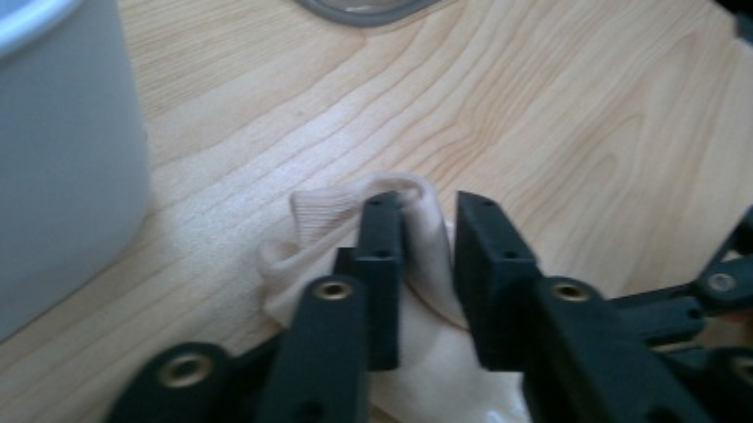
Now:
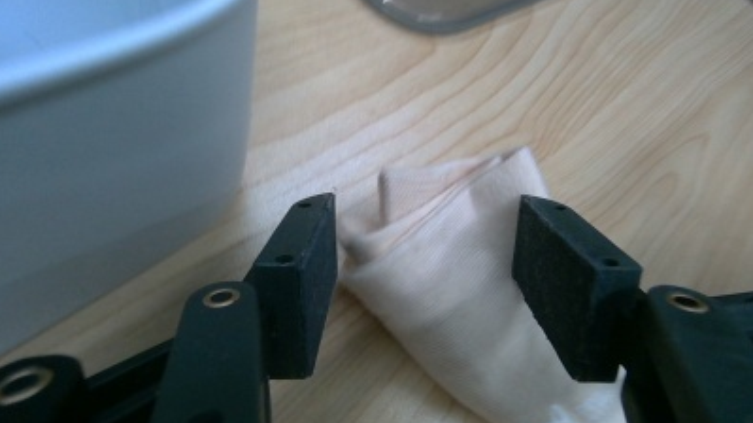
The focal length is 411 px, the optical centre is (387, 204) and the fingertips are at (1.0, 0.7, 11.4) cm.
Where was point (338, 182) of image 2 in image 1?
[265, 194]
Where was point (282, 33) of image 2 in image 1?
[194, 32]
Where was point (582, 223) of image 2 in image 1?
[501, 217]
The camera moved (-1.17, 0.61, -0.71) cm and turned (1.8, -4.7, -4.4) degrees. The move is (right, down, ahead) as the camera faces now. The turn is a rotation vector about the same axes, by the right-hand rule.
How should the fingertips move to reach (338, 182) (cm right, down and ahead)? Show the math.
Same point in image 1: (265, 194)
Lens distortion: small
Without the rotation = (265, 194) rotated by (-1.8, 4.7, 4.4) degrees = (302, 199)
Disparity in x = 302 - 338 = -36 px
Pixels from centre = 302 - 387 = -85 px
Depth = (focal length · move right - pixels from centre · move ahead) / disparity = (411 · (-1.17) - (-85) · (-0.71)) / (-36) = (-480.87 - 60.35) / (-36) = -541.22 / (-36) = 15.0 cm
Right of the camera = (x - centre x) · depth / focal length = (338 - 387) · 15.0 / 411 = -1.8 cm
Down from the camera = (y - centre y) · depth / focal length = (182 - 204) · 15.0 / 411 = -0.8 cm
Offset = (right, down, depth) - fingertips = (-1.8, -0.8, 15.0) - (1.0, 0.7, 11.4) = (-2.8, -1.5, 3.6) cm
Between the fingers? no
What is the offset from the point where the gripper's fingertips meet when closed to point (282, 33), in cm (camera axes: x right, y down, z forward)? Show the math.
Same point in image 1: (194, 32)
Lens distortion: small
Without the rotation = (194, 32) rotated by (-1.8, 4.7, 4.4) degrees = (248, 40)
Disparity in x = 248 - 282 = -34 px
Pixels from centre = 248 - 387 = -139 px
Depth = (focal length · move right - pixels from centre · move ahead) / disparity = (411 · (-1.17) - (-139) · (-0.71)) / (-34) = (-480.87 - 98.69) / (-34) = -579.56 / (-34) = 17.0 cm
Right of the camera = (x - centre x) · depth / focal length = (282 - 387) · 17.0 / 411 = -4.3 cm
Down from the camera = (y - centre y) · depth / focal length = (33 - 204) · 17.0 / 411 = -7.1 cm
Offset = (right, down, depth) - fingertips = (-4.3, -7.1, 17.0) - (1.0, 0.7, 11.4) = (-5.3, -7.8, 5.6) cm
Between the fingers? no
